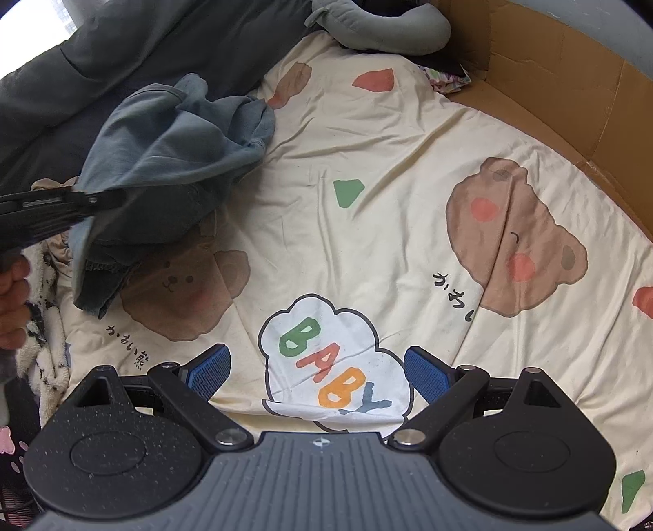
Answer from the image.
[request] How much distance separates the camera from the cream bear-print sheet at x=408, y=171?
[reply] around 37.8 cm
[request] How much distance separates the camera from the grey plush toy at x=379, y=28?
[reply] around 40.5 cm
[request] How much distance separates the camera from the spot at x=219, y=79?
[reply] around 50.5 cm
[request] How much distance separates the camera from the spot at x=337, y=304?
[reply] around 31.5 cm
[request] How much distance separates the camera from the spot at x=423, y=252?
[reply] around 32.2 cm
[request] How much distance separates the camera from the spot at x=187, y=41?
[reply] around 41.8 cm
